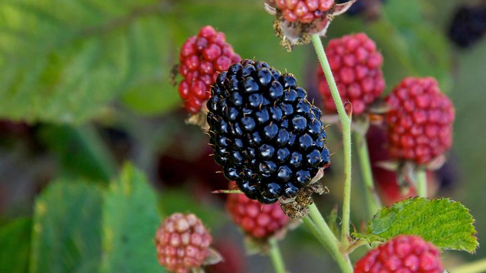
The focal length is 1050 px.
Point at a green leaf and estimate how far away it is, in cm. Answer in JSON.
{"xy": [131, 246], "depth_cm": 23.2}
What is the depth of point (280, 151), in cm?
17.2
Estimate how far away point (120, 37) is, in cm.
27.0
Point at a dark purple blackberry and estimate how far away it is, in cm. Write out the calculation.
Position in the image: (265, 132)
Edges: (234, 64), (294, 196)
Apparent size = √((294 - 234)² + (196 - 64)²) = 145 px
Real size ≈ 2.4 cm
Depth = focal length · real size / apparent size = 1050 · 2.4 / 145 = 17.4 cm
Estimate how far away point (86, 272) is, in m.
0.244
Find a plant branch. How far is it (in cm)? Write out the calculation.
Position in the image: (345, 136)
Edges: (315, 34), (347, 244)
Apparent size = √((347 - 315)² + (244 - 34)²) = 212 px
Real size ≈ 3.5 cm
Depth = focal length · real size / apparent size = 1050 · 3.5 / 212 = 17.3 cm
